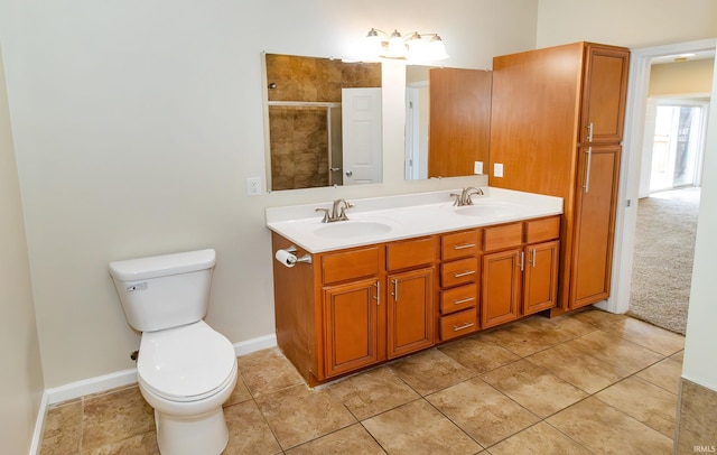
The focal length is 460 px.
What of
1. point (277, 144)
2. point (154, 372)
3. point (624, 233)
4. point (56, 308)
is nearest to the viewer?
point (154, 372)

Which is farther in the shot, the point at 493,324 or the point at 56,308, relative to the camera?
the point at 493,324

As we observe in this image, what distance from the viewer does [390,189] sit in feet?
10.8

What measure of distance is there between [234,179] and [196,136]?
0.32 meters

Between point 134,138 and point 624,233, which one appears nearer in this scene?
point 134,138

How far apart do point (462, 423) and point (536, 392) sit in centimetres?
52

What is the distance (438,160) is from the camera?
3.45m

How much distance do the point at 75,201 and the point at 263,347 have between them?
54.8 inches

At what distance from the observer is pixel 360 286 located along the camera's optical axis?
247cm

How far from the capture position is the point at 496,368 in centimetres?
275

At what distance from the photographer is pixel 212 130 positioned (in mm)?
2596

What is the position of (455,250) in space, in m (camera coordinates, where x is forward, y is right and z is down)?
(2.80, 0.59, 0.14)

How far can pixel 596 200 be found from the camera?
129 inches

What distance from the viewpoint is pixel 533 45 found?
3773 millimetres

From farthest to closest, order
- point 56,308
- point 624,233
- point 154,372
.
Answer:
point 624,233
point 56,308
point 154,372

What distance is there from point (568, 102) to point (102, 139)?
281cm

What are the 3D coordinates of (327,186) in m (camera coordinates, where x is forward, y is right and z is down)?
(3.01, -0.20, -0.27)

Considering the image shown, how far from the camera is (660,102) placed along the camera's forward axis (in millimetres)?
9273

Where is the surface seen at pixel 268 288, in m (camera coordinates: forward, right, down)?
(2.95, -0.58, 0.39)

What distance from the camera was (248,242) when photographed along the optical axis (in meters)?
2.82

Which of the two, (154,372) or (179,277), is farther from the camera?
(179,277)

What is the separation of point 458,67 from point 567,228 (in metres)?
1.40

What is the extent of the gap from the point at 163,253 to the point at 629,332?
3095mm
